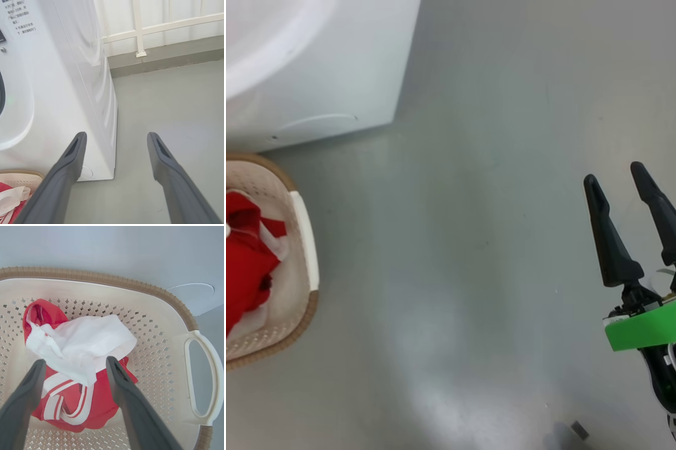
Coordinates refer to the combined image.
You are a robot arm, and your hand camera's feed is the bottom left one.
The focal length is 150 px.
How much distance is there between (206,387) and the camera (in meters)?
0.359

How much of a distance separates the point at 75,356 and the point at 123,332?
5.7 centimetres

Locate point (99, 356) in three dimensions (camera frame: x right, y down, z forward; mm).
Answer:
(-12, 18, 149)

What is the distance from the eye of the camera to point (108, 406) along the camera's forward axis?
0.204 meters

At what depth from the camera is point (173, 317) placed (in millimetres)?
218

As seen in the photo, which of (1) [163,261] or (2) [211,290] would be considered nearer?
(1) [163,261]

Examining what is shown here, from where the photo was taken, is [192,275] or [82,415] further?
[192,275]

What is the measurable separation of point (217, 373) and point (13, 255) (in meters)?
0.251

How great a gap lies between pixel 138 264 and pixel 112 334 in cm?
10.2

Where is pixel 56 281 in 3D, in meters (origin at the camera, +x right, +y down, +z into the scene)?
(-0.067, -0.069, 0.173)

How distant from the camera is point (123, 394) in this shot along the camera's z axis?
2.97 inches

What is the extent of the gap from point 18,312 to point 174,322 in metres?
0.213

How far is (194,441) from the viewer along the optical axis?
17.8 cm

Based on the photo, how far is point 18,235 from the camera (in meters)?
0.123

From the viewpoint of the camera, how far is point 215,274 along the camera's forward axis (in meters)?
0.237

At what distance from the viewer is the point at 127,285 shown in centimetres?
20.2

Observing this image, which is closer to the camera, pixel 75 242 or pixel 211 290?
pixel 75 242
